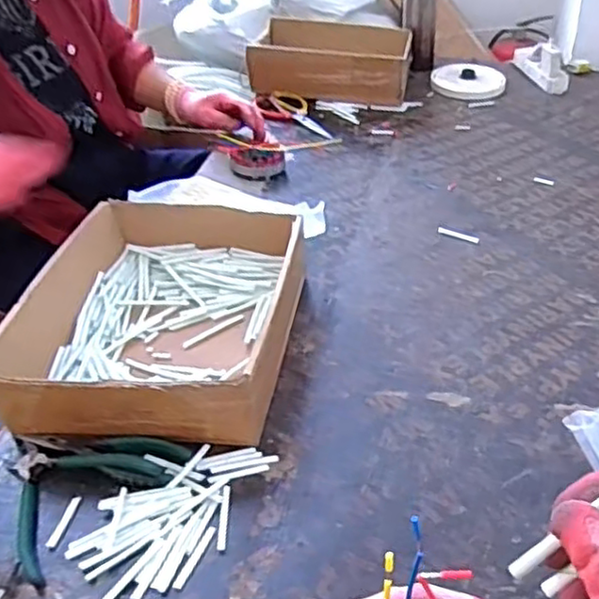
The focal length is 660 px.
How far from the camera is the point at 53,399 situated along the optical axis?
2.246ft

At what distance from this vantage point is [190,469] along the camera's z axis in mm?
640

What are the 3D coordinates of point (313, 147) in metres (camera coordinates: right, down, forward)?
(0.035, -0.250, 1.172)

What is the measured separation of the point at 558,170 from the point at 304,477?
2.478 feet

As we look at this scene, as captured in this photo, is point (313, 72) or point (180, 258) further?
point (313, 72)

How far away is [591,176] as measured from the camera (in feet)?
3.55

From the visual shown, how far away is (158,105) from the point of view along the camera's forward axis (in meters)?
1.31

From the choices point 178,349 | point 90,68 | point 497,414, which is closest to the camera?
point 497,414

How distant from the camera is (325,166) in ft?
3.79

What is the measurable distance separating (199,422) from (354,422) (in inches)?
5.94

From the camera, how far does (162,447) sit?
2.198ft

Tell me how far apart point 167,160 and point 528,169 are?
2.253ft

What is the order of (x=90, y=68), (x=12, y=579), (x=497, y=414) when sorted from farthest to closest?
(x=90, y=68) > (x=497, y=414) > (x=12, y=579)

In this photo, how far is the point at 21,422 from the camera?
2.288 ft

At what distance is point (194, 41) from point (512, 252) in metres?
0.98

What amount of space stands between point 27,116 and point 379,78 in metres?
0.60

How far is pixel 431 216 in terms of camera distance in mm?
1017

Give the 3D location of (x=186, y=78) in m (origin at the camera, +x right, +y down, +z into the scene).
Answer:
(-0.202, -0.427, 1.458)

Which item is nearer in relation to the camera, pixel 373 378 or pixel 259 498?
pixel 259 498

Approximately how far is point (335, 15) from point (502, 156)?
64.1 cm

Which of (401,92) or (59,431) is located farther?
(401,92)

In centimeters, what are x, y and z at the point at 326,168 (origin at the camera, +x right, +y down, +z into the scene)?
(5.5, -21.3, 114.9)

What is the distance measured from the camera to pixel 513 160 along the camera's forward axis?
1142 millimetres
